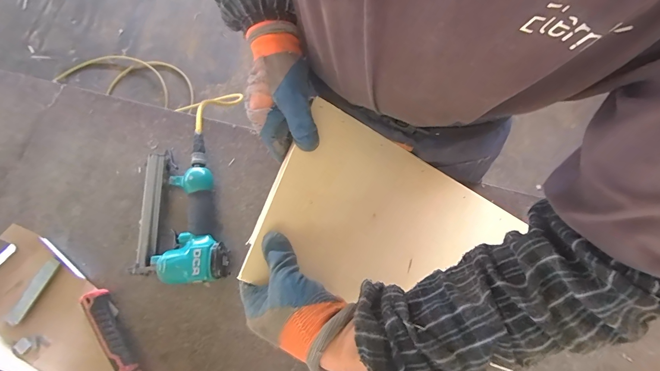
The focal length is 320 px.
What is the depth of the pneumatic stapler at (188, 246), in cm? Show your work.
Opposite edges: (197, 132), (196, 283)
True size ≈ 26.3 cm
Size in the image = √((197 - 196)² + (283 - 132)²) = 151 px
Depth = focal length · true size / size in the image = 320 · 26.3 / 151 = 55.7 cm
